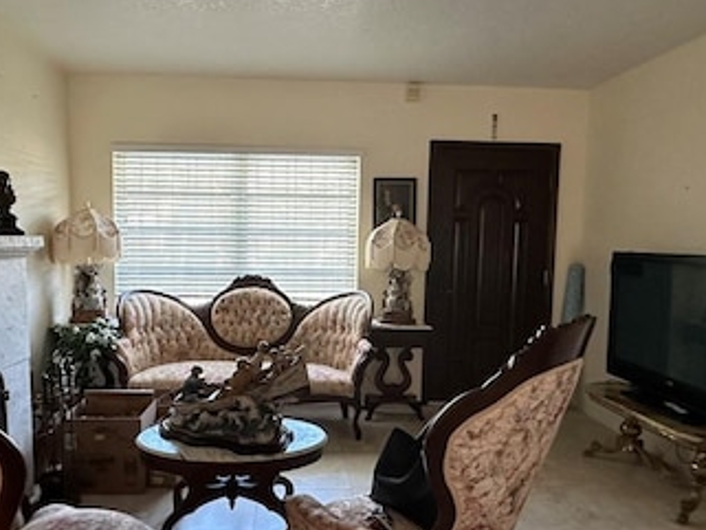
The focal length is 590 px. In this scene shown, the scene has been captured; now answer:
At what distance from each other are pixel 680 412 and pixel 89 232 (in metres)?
3.74

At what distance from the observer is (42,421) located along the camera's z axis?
9.70 feet

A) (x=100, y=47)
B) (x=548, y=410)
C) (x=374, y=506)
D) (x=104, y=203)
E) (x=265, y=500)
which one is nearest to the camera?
(x=548, y=410)

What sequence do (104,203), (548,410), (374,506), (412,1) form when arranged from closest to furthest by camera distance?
(548,410) < (374,506) < (412,1) < (104,203)

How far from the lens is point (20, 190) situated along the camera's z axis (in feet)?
11.8

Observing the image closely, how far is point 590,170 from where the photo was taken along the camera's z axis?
4925mm

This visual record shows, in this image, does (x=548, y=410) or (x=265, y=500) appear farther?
(x=265, y=500)

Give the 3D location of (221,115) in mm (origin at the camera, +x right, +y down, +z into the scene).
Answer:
(-1059, -1165, 4623)

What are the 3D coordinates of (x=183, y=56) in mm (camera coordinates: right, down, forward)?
(-1173, -1415, 4012)

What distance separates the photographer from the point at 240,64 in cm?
424

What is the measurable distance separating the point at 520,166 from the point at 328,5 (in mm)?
2418

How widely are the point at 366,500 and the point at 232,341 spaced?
2568mm

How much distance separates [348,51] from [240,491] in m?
2.80

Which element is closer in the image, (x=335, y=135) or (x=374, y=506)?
(x=374, y=506)

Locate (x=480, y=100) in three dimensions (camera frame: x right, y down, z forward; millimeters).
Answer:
(1010, -1318, 4877)

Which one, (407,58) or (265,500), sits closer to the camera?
(265,500)

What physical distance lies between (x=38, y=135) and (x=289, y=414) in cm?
267

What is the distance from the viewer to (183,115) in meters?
4.58

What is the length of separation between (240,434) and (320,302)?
8.08ft

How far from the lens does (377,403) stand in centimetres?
429

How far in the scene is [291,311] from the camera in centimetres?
447

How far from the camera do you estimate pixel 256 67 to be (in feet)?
14.1

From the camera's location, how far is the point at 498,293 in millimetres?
4986
